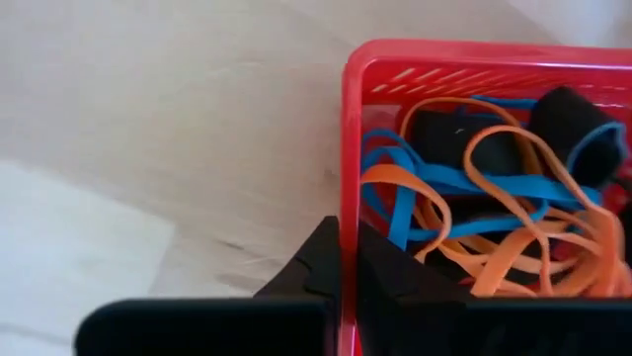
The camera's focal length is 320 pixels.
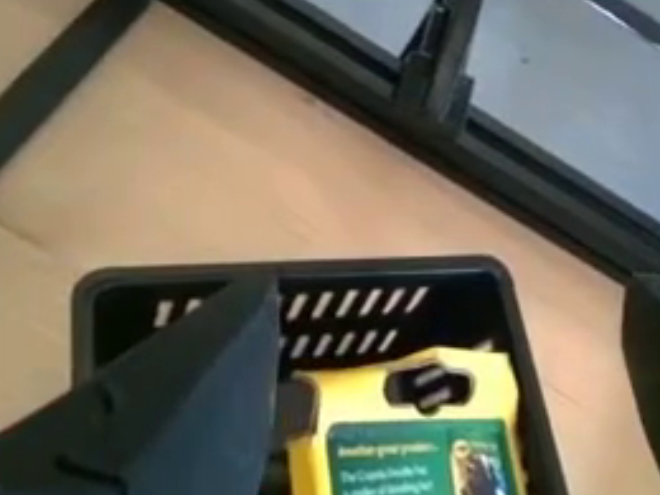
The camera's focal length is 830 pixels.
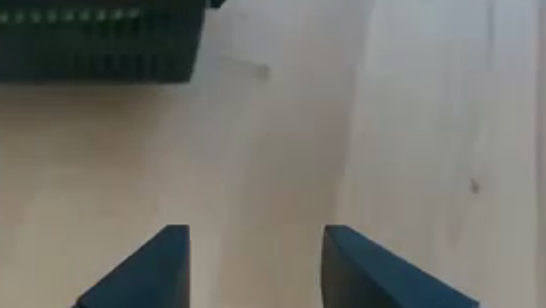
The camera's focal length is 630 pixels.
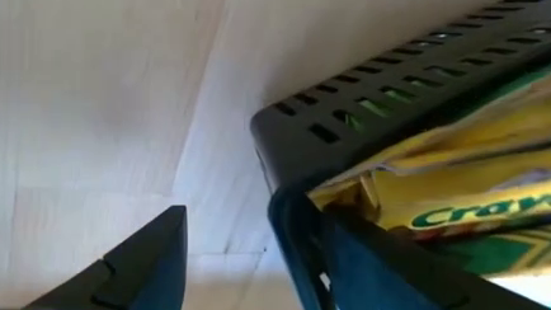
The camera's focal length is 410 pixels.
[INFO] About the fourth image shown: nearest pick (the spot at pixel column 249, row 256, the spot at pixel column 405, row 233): the spot at pixel column 405, row 233
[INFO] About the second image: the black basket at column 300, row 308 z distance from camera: 219 millimeters
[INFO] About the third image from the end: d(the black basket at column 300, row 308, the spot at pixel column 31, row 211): 89 millimeters
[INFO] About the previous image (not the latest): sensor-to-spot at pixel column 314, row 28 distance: 358 millimeters
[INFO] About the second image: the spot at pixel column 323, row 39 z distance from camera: 289 millimeters
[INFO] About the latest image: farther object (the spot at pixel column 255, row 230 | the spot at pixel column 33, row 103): the spot at pixel column 255, row 230
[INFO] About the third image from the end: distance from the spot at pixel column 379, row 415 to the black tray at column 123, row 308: 63 millimeters
